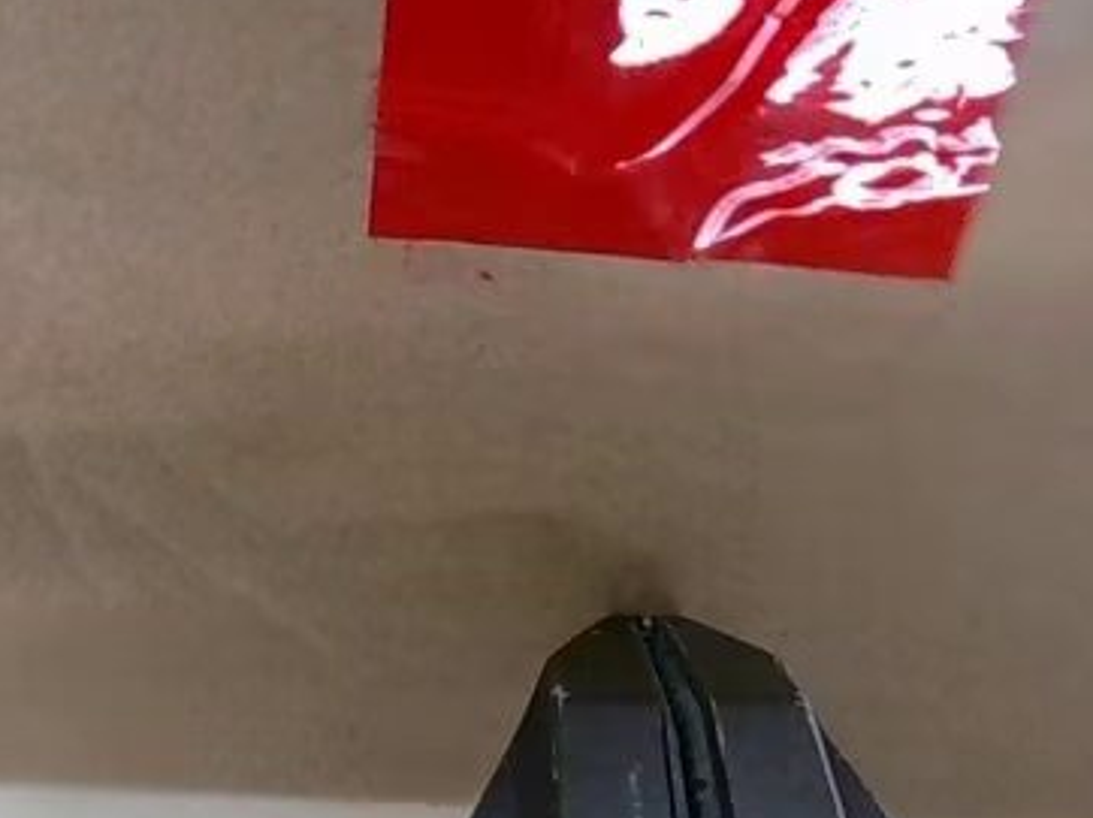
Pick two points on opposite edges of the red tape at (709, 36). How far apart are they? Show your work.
Physical span ≈ 4.3 cm
Endpoints: (384, 12), (1013, 60)
Span in pixels = sqrt((1013 - 384)^2 + (60 - 12)^2) = 631 px
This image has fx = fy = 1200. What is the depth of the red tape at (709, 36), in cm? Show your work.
Depth = focal length * physical span / span in pixels = 1200 * 4.3 / 631 = 8.2 cm
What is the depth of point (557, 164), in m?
0.082
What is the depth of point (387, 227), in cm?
8.4
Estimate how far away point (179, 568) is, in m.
0.095
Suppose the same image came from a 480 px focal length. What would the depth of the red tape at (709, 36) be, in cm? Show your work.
Depth = focal length * physical span / span in pixels = 480 * 4.3 / 631 = 3.3 cm
